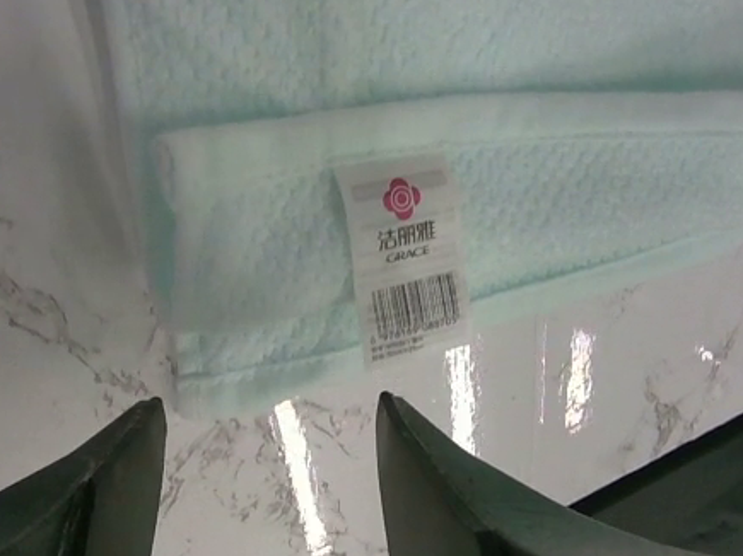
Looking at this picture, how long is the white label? 0.047m
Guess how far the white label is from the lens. 0.162m
